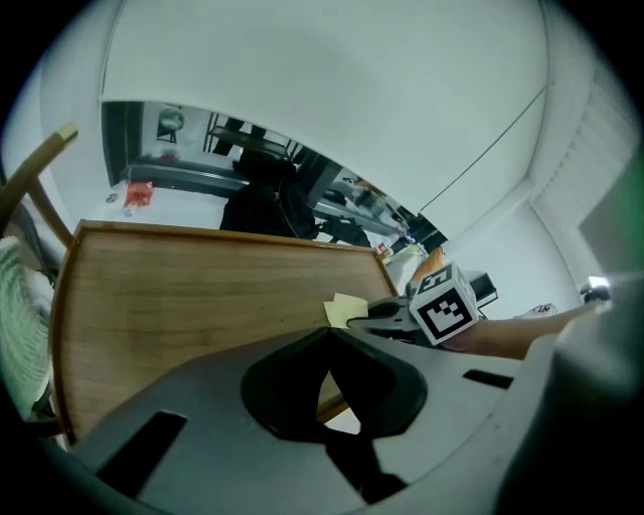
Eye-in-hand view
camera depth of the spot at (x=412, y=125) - 459 mm
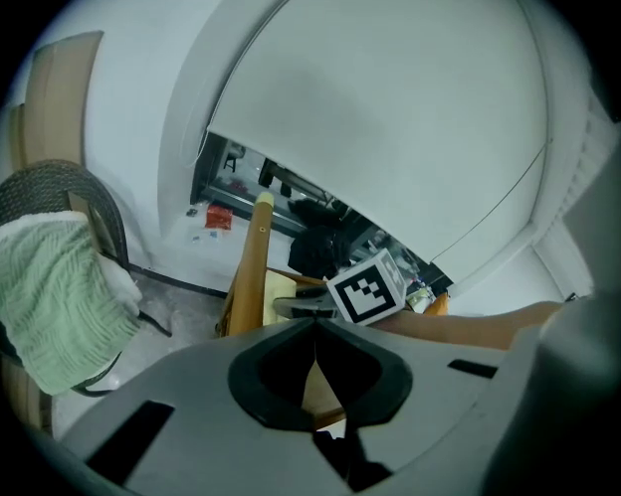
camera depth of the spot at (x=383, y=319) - 147 mm
